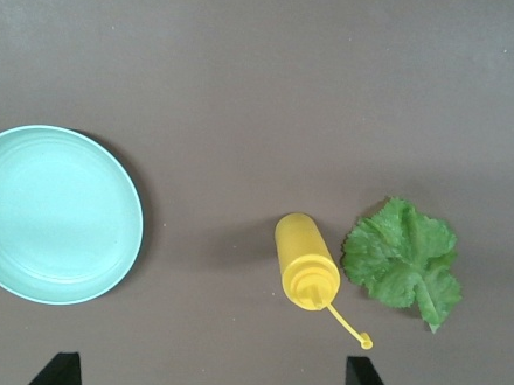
Q1. Horizontally in the photo, is the path from the mint-green plate at x=49, y=214 to the bottle to the right or to the left?
A1. Right.

Q2. is the robot hand on the right or left of the lettuce in this shot?
A2. Left.

